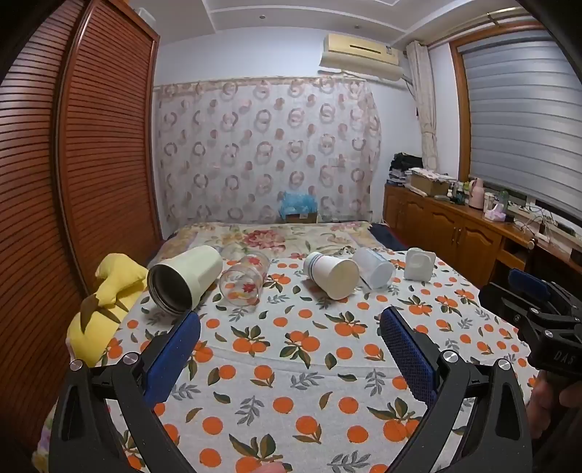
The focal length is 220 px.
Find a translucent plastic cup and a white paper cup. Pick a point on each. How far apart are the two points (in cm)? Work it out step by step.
Translucent plastic cup: pixel (374, 267), depth ≈ 36.8 cm
White paper cup: pixel (333, 274), depth ≈ 34.2 cm
Offset across the image ≈ 8.0 cm
Depth offset = 36.8 - 34.2 = 2.6 cm
Total distance = sqrt(offset across the image^2 + depth offset^2) = sqrt(8.0^2 + 2.6^2) = 8.4 cm
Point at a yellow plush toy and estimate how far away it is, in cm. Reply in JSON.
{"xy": [106, 305], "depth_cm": 40.6}
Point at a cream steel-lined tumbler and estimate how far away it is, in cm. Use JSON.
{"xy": [183, 278], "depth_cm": 28.4}
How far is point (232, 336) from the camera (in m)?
0.286
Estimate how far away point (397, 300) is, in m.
0.353
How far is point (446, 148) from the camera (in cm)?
166.4
